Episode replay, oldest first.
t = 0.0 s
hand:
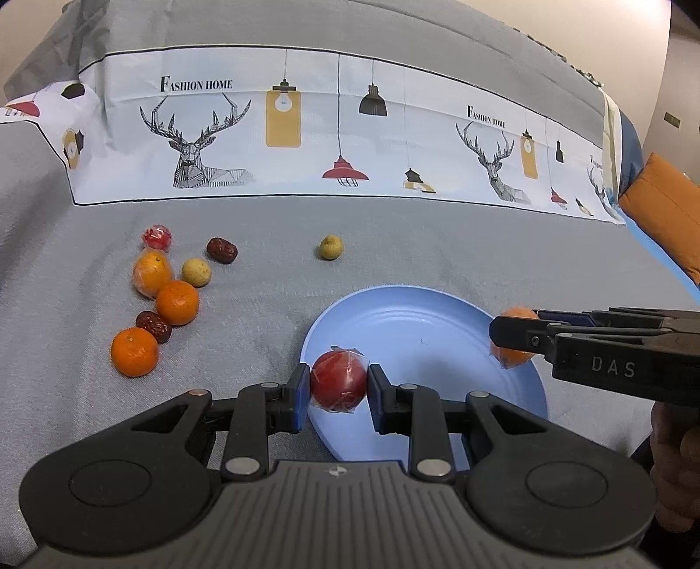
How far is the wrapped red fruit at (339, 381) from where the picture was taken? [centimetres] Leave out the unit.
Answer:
13.6
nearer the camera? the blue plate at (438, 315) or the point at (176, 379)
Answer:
point at (176, 379)
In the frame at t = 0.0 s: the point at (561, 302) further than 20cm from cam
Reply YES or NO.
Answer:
YES
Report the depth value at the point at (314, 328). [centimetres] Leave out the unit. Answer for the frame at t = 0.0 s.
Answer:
23.5
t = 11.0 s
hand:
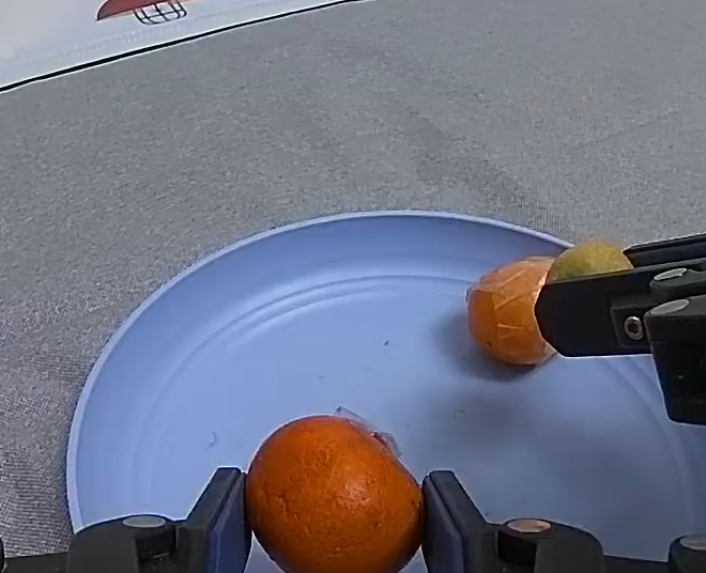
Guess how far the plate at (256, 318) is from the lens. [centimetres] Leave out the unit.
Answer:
26.9
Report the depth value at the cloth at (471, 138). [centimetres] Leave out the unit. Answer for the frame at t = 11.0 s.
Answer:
38.3
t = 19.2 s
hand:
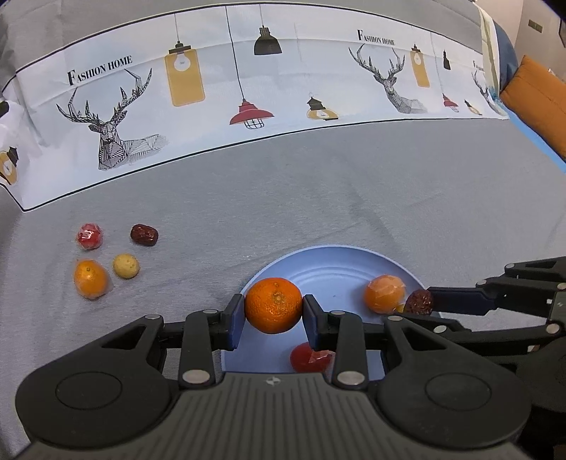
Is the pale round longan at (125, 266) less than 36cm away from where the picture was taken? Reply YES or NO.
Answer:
YES
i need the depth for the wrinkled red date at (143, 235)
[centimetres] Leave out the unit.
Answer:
26.2
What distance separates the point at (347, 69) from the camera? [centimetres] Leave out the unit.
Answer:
48.3
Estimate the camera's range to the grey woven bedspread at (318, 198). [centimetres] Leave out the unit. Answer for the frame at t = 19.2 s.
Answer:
32.7
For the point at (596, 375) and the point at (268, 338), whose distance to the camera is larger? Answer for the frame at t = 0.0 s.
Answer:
point at (268, 338)
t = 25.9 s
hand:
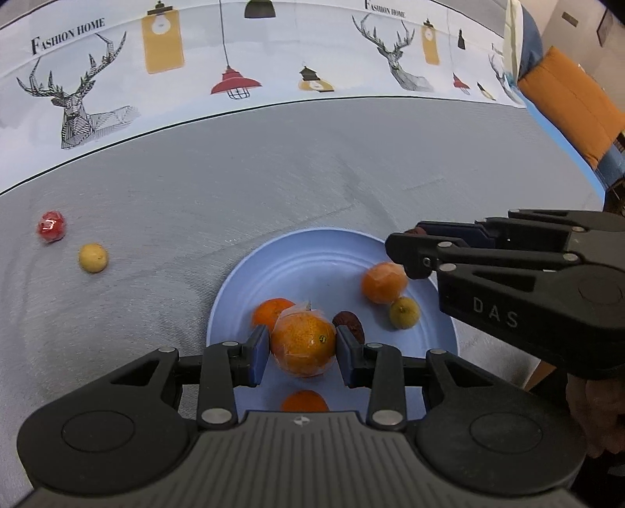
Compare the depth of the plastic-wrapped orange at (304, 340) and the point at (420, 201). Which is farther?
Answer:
point at (420, 201)
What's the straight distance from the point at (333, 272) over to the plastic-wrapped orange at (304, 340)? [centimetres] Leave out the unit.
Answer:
11.9
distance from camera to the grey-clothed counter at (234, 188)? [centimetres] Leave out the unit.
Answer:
28.9
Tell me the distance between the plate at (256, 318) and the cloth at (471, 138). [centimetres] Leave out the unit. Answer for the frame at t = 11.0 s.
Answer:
16.8
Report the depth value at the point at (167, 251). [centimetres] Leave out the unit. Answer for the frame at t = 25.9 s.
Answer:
23.9
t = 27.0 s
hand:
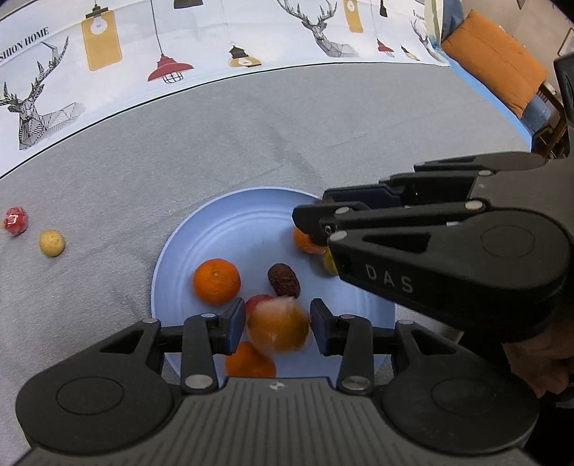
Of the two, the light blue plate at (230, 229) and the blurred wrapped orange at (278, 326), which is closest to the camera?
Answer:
blurred wrapped orange
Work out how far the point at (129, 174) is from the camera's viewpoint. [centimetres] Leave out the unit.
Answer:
25.6
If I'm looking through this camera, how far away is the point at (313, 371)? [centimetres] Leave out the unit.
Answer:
18.8
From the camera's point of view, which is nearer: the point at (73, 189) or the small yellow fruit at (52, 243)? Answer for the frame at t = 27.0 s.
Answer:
small yellow fruit at (52, 243)
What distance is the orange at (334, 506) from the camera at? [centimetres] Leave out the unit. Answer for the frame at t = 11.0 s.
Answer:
13.3
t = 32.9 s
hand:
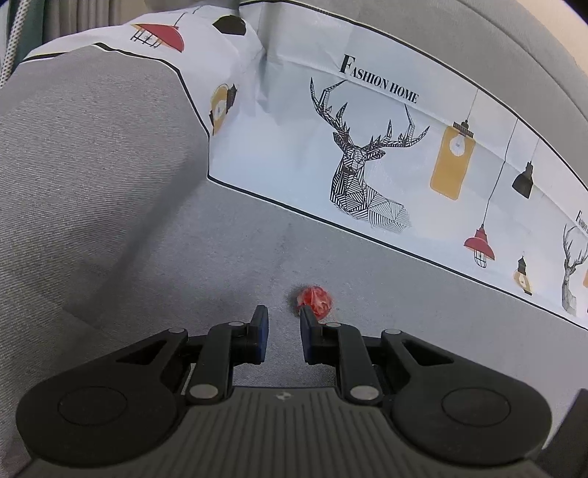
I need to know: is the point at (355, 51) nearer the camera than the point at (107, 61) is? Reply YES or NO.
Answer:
NO
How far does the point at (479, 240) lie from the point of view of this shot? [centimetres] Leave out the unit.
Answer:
37.4
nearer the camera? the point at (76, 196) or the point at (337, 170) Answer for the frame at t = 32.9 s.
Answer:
point at (76, 196)
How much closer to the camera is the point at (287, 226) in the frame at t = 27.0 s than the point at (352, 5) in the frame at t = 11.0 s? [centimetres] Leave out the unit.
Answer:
25.2
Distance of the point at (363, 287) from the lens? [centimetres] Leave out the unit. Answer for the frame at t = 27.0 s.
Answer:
9.5
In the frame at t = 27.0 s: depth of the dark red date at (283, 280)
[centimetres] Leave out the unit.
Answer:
20.8
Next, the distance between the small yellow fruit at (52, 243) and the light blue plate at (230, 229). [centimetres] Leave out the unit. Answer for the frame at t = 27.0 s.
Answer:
17.8
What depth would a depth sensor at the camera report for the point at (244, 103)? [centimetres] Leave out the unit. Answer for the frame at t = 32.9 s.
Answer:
34.4
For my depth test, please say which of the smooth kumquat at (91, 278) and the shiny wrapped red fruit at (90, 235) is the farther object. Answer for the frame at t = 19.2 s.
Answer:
shiny wrapped red fruit
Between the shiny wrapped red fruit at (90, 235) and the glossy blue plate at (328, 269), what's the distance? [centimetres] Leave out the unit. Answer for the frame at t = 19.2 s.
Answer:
26.5
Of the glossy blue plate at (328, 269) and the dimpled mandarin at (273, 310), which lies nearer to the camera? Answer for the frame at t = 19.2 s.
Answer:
dimpled mandarin
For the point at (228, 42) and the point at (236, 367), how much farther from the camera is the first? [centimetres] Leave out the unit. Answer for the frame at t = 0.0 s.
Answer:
17.9
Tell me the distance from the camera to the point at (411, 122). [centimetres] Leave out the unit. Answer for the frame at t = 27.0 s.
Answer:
41.3
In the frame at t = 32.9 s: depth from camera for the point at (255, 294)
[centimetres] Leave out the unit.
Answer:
24.6
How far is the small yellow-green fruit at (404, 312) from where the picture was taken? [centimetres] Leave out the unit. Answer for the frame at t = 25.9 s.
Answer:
22.5
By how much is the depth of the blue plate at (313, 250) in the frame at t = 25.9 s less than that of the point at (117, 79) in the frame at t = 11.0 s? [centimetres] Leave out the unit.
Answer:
17.2
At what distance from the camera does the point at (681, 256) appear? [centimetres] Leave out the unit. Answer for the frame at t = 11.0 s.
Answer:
18.8
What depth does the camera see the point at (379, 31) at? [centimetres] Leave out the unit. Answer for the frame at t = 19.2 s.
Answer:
46.5
